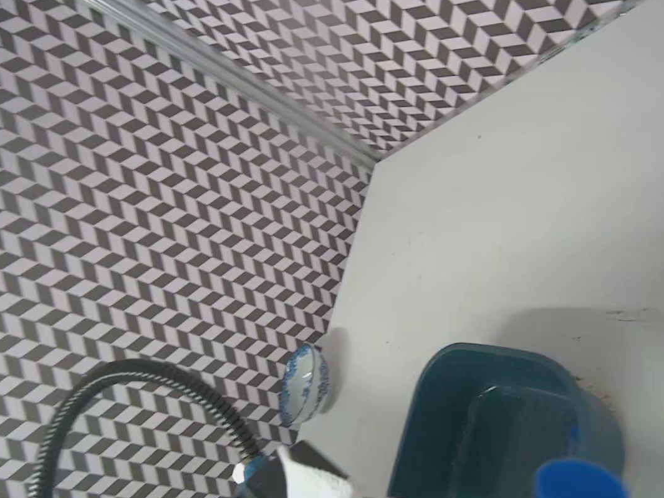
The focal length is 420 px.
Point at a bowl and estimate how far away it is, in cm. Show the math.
Position in the image: (308, 371)
Edge pixels: (294, 428), (316, 348)
Size in the image = √((316 − 294)² + (428 − 348)²) = 83 px
True size ≈ 11.9 cm
Distance = focal length × true size / size in the image = 420 × 11.9 / 83 = 60.2 cm
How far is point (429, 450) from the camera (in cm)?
36.8
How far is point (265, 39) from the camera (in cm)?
63.0
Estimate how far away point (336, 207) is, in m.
0.793
